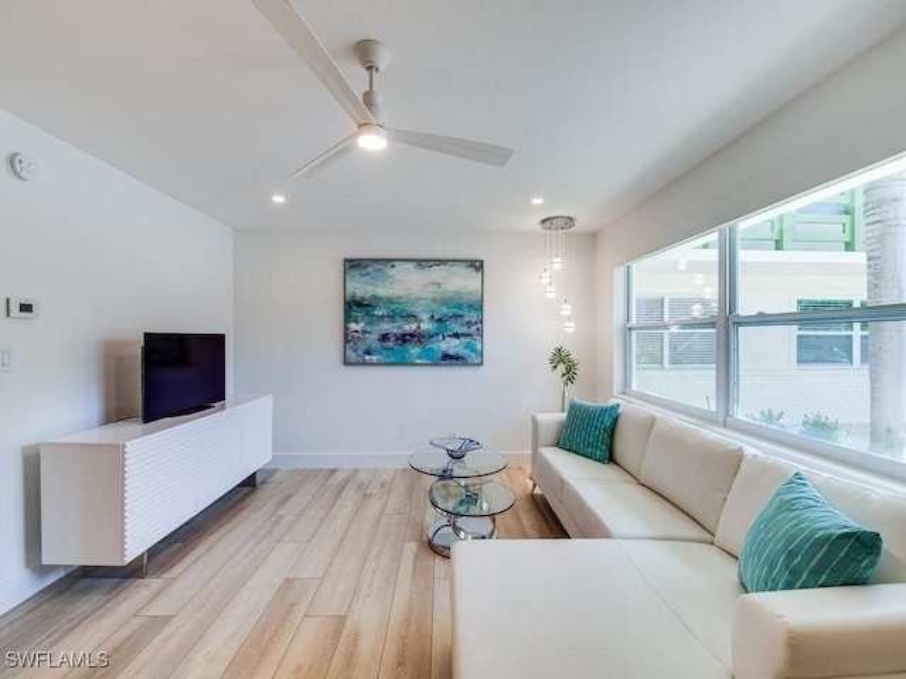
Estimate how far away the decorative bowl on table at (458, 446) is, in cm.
300.6
